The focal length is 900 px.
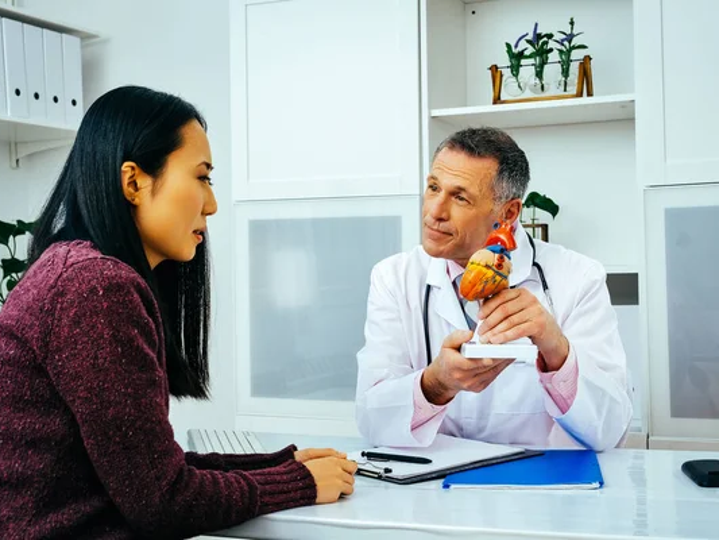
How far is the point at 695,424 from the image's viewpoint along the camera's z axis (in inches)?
98.9

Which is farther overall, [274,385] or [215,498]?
[274,385]

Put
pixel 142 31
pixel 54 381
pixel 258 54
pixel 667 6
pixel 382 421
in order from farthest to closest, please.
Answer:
pixel 142 31, pixel 258 54, pixel 667 6, pixel 382 421, pixel 54 381

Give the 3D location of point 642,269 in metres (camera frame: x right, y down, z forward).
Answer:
(0.81, 0.00, 2.55)

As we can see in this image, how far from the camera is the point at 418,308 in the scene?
6.57ft

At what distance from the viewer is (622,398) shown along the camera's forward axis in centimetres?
171

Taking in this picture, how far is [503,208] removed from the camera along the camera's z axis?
199cm

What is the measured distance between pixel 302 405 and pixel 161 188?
1.83 meters

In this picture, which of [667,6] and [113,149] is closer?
[113,149]

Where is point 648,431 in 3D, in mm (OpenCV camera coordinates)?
(822, 459, 2540)

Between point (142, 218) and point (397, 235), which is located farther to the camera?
point (397, 235)

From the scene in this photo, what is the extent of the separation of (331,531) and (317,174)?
6.07 ft

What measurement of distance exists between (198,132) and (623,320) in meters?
1.89

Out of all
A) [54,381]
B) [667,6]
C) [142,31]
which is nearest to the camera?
[54,381]

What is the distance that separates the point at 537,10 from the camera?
3.00m

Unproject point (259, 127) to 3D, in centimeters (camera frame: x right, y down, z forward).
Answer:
(-33, -47, 296)

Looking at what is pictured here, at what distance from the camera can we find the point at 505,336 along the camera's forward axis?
1.48 metres

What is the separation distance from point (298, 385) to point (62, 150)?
4.76 feet

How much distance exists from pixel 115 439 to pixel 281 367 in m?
1.97

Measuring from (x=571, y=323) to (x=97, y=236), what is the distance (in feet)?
3.55

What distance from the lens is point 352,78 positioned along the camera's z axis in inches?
111

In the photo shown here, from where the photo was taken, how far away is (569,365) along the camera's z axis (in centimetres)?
163

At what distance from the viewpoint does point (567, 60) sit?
276 centimetres
